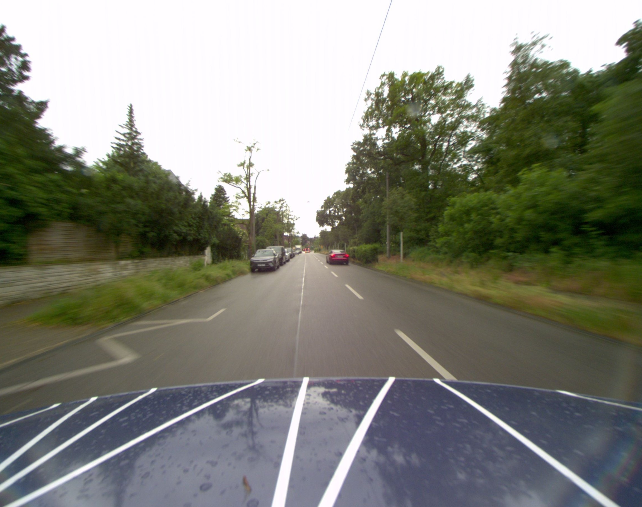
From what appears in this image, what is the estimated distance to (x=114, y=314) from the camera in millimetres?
5969

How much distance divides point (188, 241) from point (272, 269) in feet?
21.2

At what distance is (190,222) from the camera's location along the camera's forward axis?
53.3ft

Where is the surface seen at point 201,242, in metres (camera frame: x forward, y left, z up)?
(18.49, 8.98, 0.86)

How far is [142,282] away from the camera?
23.8 feet

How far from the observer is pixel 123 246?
11.7 m

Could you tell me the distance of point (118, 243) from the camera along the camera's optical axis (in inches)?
406

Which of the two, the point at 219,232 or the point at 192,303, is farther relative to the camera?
the point at 219,232

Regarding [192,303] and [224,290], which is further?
[224,290]

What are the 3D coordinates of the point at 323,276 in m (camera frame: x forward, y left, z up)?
(14.73, -0.05, -1.31)

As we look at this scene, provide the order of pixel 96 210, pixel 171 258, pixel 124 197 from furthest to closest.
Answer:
pixel 171 258 > pixel 124 197 > pixel 96 210

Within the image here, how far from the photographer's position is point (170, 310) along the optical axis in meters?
7.23

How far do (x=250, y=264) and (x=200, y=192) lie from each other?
668cm

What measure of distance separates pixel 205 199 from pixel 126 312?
1263 centimetres

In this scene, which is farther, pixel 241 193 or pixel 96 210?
pixel 241 193

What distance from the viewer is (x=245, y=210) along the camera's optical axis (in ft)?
79.9

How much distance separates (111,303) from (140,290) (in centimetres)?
80

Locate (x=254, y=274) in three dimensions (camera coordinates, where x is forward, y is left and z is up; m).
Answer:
(16.77, 4.52, -1.44)

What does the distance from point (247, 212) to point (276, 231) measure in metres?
14.1

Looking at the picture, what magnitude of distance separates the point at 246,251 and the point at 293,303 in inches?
1158

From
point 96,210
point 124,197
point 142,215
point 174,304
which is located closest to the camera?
point 174,304

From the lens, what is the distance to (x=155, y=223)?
12933mm

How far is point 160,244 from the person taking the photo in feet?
48.4
